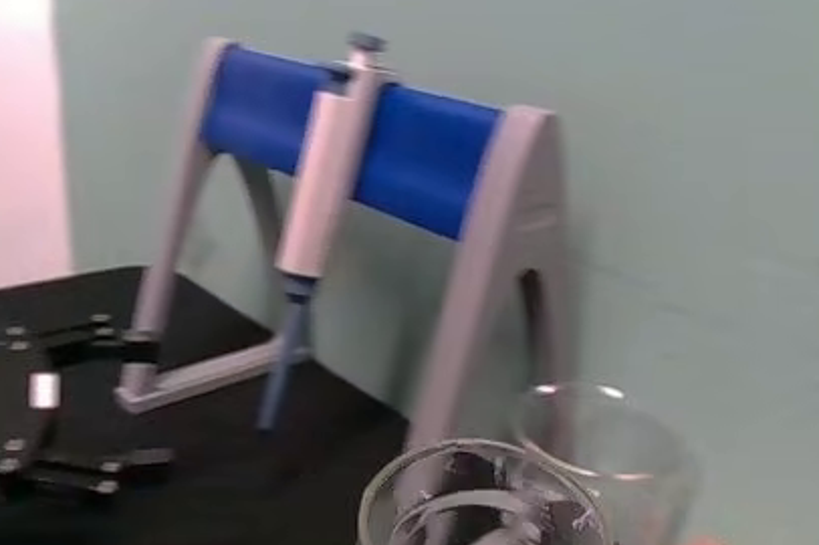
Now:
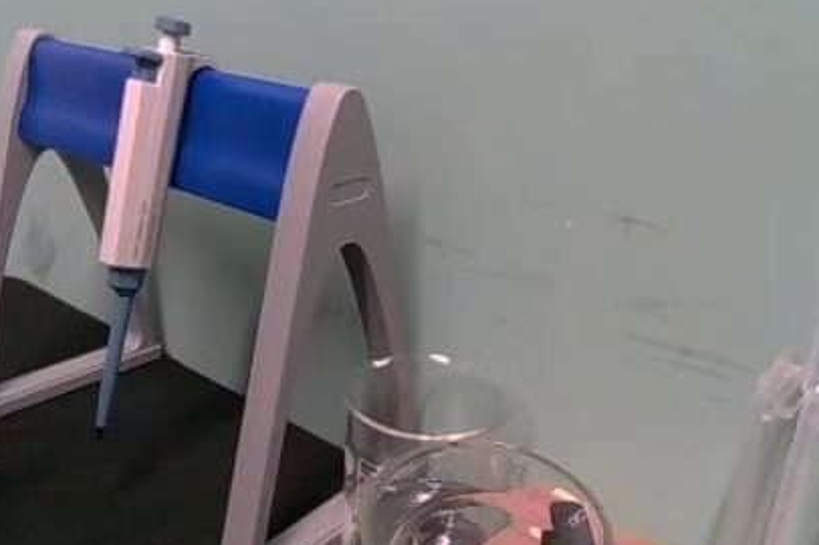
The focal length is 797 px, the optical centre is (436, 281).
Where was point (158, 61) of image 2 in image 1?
[351, 75]
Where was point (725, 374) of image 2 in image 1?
out of view
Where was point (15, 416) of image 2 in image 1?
[173, 407]
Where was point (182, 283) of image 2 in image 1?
[336, 291]
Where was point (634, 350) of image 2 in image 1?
out of view
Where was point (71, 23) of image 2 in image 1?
[250, 31]
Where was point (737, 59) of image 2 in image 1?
out of view
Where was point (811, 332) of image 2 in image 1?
out of view
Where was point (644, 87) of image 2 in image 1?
out of view
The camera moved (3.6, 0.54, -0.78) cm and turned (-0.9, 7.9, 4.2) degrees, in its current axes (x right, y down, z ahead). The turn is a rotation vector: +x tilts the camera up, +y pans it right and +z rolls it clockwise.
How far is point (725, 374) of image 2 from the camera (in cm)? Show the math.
In image 1: out of view, so can't triangulate
Depth ≈ 39.2 cm
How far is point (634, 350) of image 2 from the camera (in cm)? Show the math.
In image 1: out of view, so can't triangulate
Depth ≈ 41.9 cm
